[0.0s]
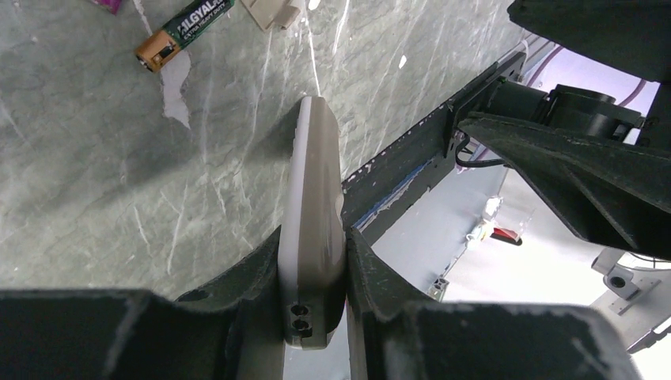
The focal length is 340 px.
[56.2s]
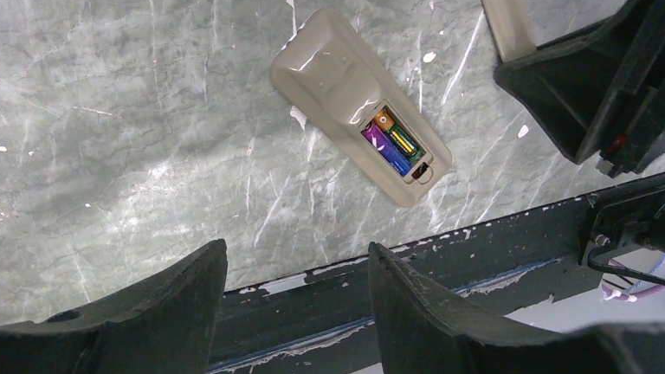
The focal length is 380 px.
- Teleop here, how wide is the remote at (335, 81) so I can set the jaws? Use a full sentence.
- To fit around the remote at (335, 81), the fingers should spread 4.9 cm.
